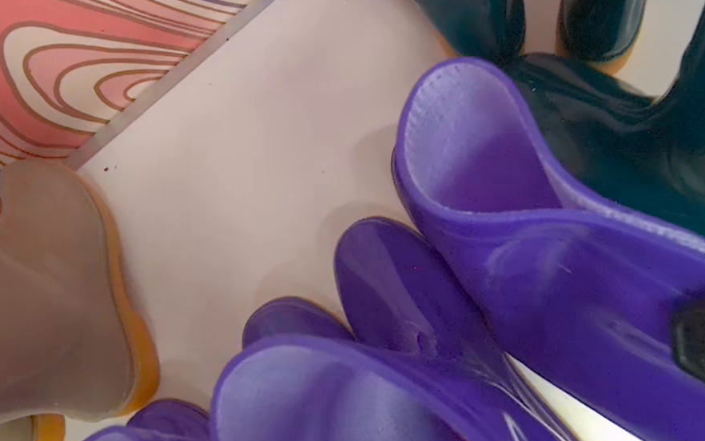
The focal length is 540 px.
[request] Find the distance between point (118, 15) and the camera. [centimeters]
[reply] 49.6 centimeters
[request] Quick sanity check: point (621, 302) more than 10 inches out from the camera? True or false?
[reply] False
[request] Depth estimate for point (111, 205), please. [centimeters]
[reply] 50.7 centimeters
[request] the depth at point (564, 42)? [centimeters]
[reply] 42.1 centimeters
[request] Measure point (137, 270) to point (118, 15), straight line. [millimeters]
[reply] 210 millimeters
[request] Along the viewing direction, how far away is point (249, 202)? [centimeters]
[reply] 46.6 centimeters
